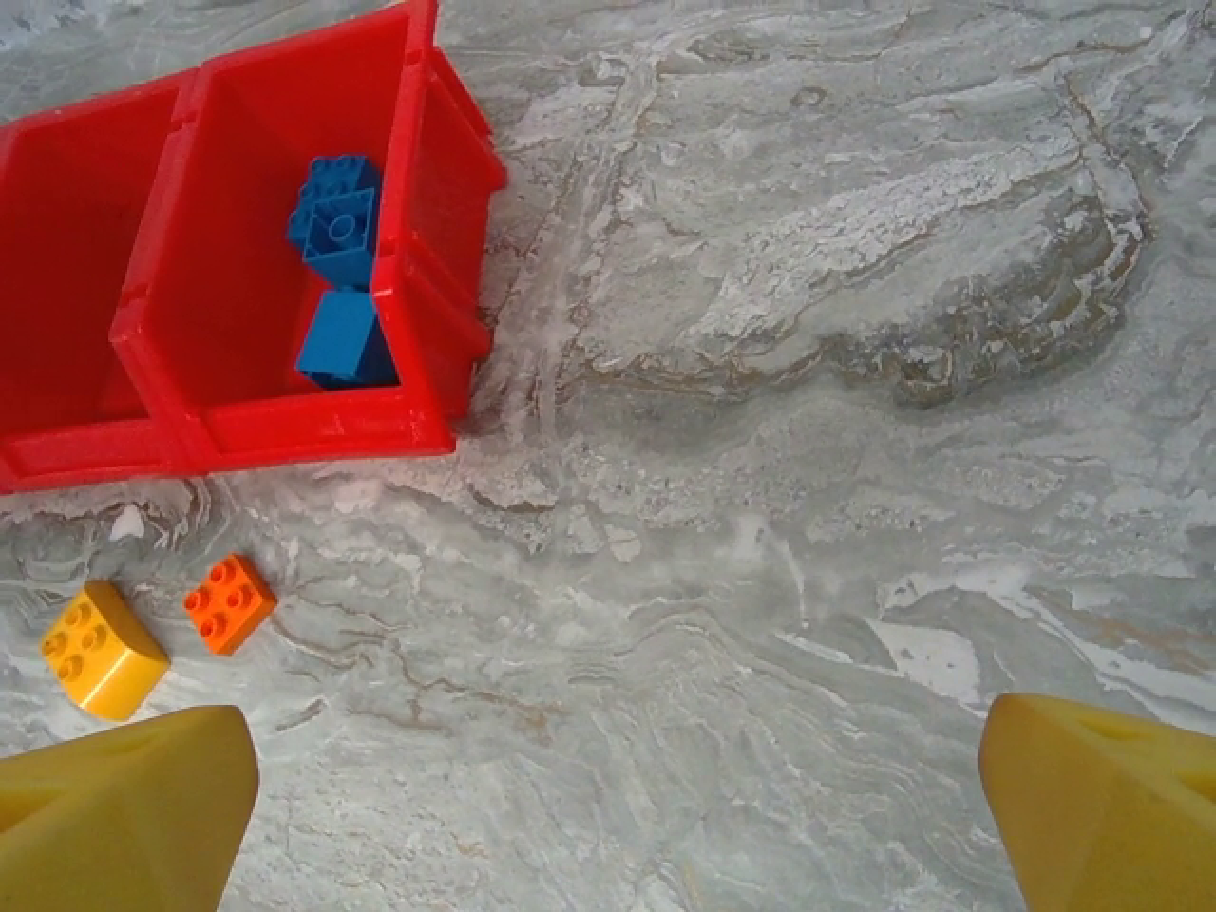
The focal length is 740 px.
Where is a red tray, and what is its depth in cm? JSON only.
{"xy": [213, 303], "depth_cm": 31.6}
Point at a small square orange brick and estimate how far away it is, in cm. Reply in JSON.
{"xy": [234, 599], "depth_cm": 31.3}
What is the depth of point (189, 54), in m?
0.49
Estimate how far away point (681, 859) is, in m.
0.24
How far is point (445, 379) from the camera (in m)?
0.30
